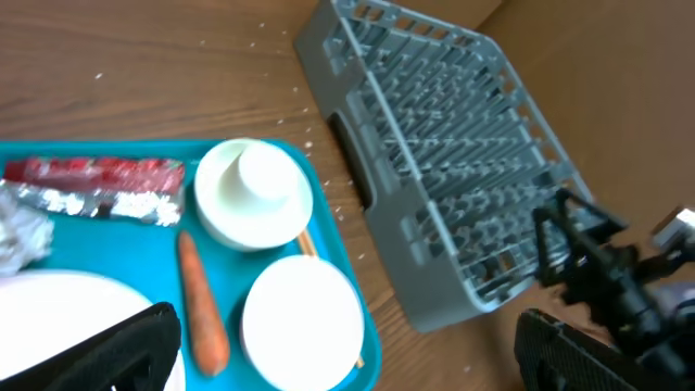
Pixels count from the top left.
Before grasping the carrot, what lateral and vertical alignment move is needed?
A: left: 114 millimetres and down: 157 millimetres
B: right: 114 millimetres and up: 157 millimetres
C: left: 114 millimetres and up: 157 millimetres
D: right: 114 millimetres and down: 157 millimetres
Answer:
A: left: 114 millimetres and down: 157 millimetres
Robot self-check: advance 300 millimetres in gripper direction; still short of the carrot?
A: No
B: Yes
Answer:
A: No
